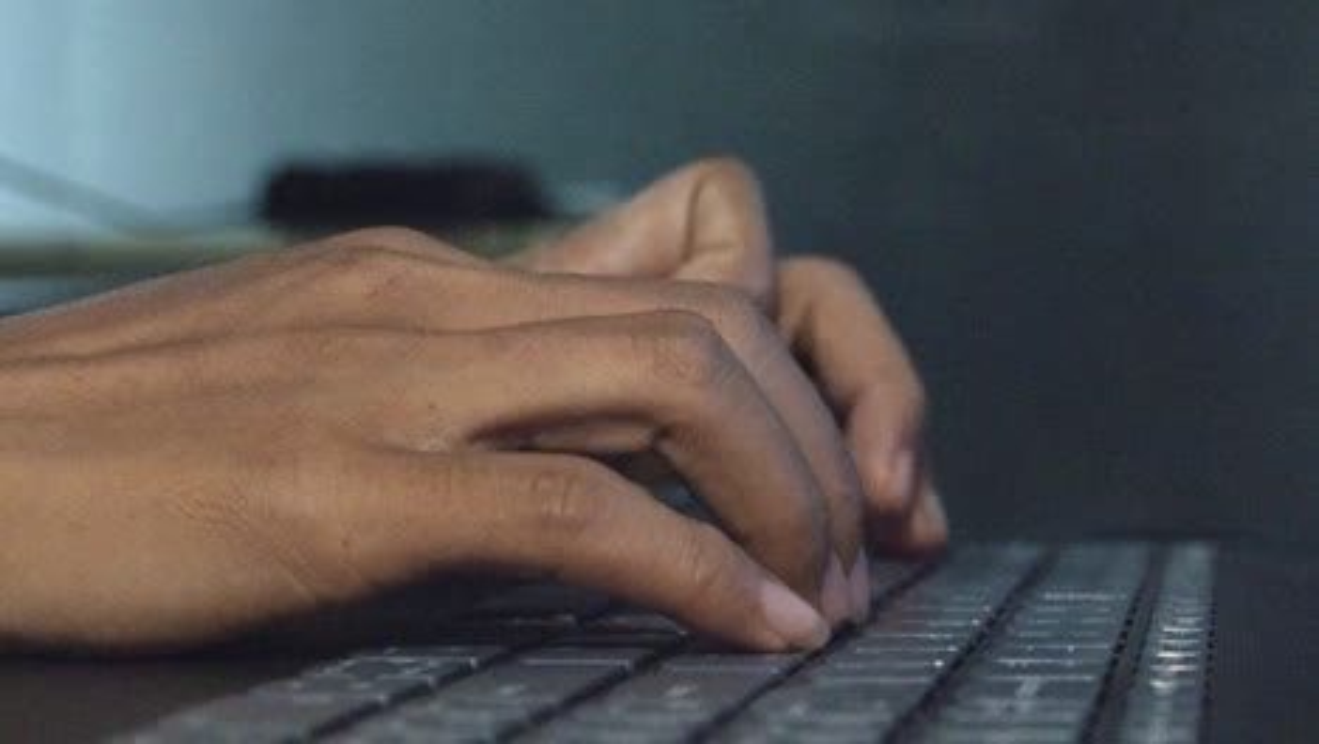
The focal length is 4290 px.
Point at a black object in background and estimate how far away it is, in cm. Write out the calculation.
Location: (404, 195)
Edges: (266, 195), (542, 195)
Size in the image = 542 − 266 = 276 px
Real size ≈ 10.0 cm
Depth = focal length × real size / size in the image = 4290 × 10.0 / 276 = 155.4 cm
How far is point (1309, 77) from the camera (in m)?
1.50
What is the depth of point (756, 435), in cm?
92.3
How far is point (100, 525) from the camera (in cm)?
91.7
